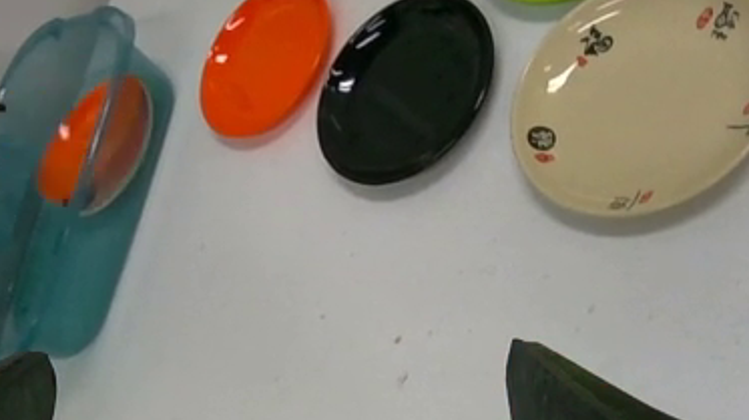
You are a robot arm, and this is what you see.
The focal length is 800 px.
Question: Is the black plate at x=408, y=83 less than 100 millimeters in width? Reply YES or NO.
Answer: NO

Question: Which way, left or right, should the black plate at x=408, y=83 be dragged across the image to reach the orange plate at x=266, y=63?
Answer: Left

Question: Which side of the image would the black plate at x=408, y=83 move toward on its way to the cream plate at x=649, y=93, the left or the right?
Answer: Right

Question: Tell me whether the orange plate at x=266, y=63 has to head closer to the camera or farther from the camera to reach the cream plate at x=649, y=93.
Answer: Closer

